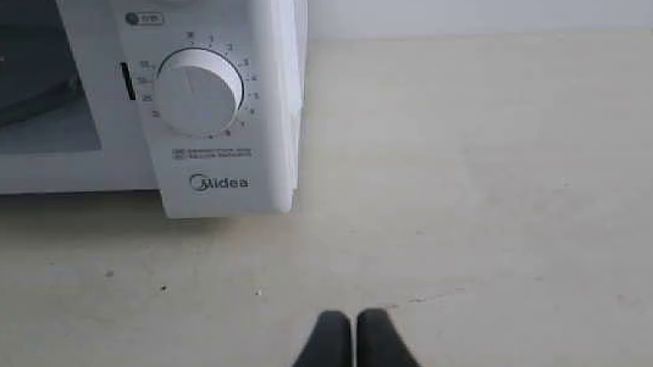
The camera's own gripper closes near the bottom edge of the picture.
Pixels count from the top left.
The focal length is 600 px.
The Euclidean distance from the gripper fingertips to the Midea logo located at (219,183) is 27 centimetres.
